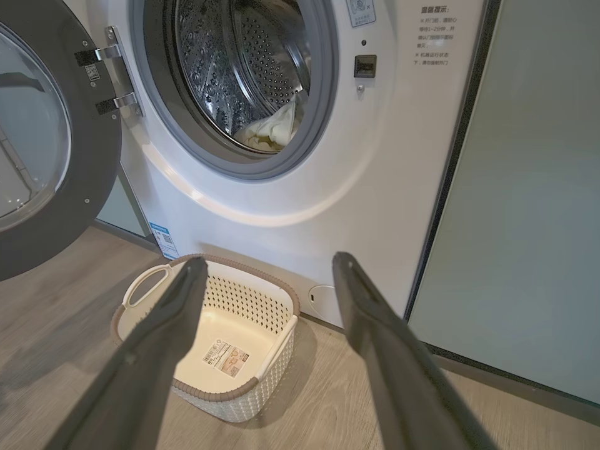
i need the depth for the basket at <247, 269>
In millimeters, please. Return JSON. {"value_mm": 564}
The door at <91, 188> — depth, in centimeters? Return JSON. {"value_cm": 46.9}
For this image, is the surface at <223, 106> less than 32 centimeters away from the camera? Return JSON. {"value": false}
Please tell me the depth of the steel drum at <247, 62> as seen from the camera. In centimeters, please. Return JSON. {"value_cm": 71.9}
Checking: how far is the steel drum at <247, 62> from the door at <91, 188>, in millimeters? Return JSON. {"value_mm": 468}
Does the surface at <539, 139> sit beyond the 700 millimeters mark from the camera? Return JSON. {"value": false}
